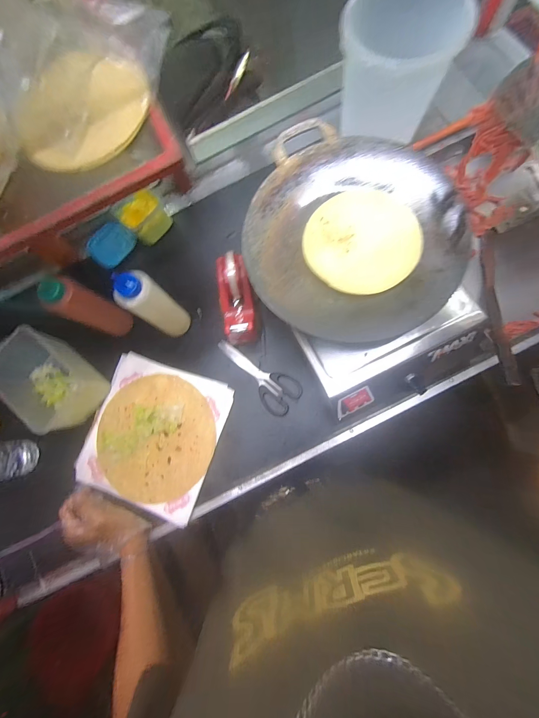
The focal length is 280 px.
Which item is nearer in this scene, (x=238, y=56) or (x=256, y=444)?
(x=256, y=444)

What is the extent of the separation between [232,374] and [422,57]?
2.208 feet

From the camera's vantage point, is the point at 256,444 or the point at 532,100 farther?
the point at 256,444

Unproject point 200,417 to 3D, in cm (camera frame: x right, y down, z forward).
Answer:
(-14.1, 12.0, 57.0)

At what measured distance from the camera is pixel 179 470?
550mm

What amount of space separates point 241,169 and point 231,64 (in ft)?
2.840

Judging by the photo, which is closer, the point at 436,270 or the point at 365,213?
the point at 436,270

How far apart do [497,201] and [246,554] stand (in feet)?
2.748

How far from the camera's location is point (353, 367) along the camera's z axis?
1.459 ft

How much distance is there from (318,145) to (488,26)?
0.613 meters

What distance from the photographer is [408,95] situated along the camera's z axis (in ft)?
1.774

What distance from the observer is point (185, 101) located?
3.729 feet

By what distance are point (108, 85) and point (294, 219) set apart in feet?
0.936

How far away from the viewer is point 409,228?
0.435 m

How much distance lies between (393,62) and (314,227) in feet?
1.131

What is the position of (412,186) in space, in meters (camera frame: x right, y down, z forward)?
(0.228, -0.275, 0.440)

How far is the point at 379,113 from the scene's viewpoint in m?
0.572

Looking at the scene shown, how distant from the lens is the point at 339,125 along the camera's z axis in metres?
0.642

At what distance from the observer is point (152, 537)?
51.0 cm

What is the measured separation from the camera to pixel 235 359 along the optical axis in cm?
58.0

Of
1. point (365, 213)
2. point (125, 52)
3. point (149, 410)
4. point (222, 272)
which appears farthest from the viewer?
point (149, 410)

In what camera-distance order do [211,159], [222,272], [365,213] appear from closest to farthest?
1. [365,213]
2. [222,272]
3. [211,159]

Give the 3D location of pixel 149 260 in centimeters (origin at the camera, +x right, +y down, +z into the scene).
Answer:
(-29.0, -23.9, 67.0)
